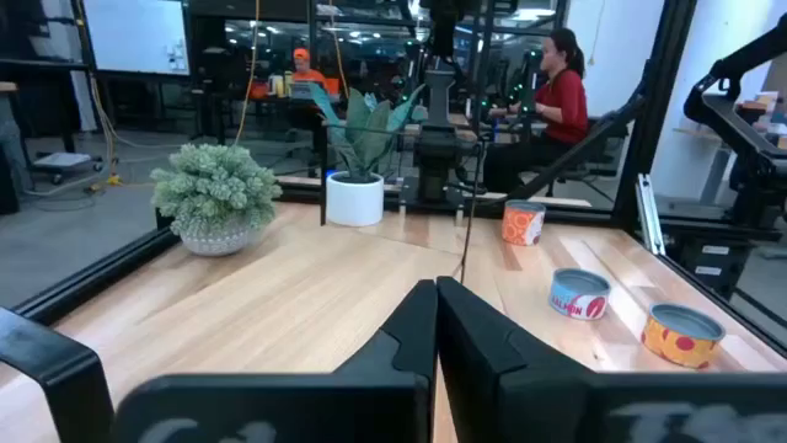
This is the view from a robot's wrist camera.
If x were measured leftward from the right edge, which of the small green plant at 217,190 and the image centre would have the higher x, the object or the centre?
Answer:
the object
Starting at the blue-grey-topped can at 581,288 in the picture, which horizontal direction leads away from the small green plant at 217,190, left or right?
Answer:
right
